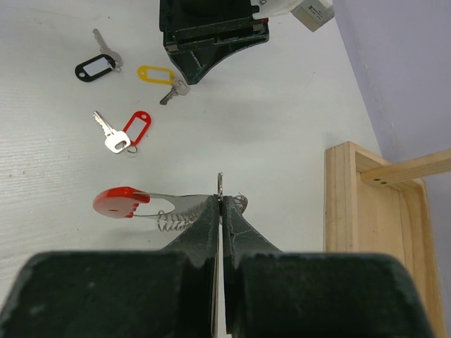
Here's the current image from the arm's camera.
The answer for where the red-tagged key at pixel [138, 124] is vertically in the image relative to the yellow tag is down.
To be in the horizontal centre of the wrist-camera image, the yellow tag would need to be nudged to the right.
